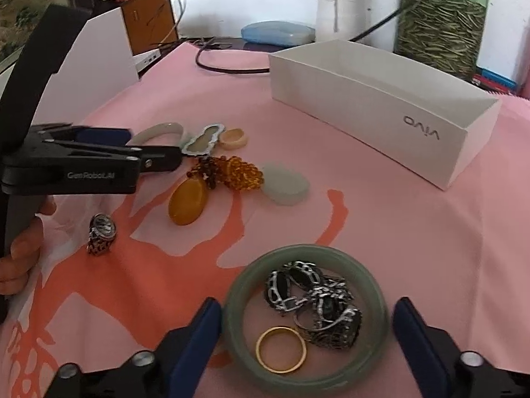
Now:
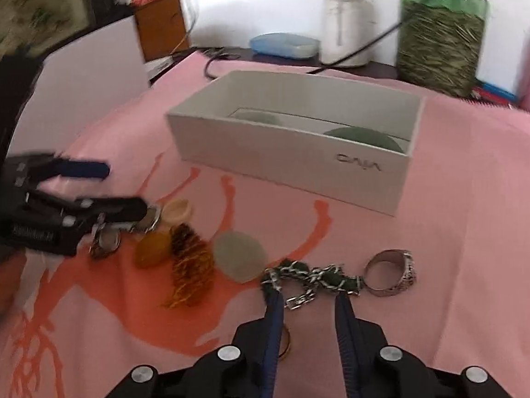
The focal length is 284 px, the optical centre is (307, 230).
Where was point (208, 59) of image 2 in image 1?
[199, 49]
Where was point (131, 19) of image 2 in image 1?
[120, 11]
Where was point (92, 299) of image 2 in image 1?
[90, 309]
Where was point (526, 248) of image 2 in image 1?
out of view
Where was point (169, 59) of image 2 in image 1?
[157, 51]
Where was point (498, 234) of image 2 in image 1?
[513, 222]
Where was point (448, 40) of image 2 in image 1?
[450, 27]
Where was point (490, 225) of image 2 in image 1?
[505, 214]
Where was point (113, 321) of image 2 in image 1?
[115, 333]
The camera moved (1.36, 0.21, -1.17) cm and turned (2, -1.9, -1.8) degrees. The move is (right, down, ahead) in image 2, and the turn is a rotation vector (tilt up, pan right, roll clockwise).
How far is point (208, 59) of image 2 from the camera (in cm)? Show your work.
In image 1: (199, 49)
Lens distortion: too large to triangulate
Estimated depth ≈ 40.8 cm
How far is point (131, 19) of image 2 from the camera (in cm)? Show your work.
In image 1: (120, 11)
Lens distortion: too large to triangulate
Estimated depth ≈ 27.3 cm
